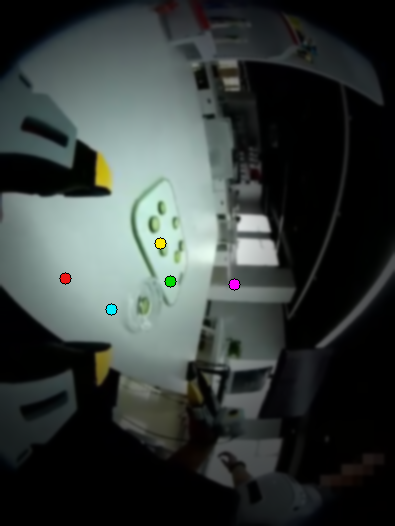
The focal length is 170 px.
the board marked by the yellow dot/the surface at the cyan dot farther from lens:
The board marked by the yellow dot.
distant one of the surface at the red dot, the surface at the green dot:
The surface at the green dot.
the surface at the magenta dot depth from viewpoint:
432.0 cm.
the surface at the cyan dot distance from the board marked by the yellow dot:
18.7 cm.
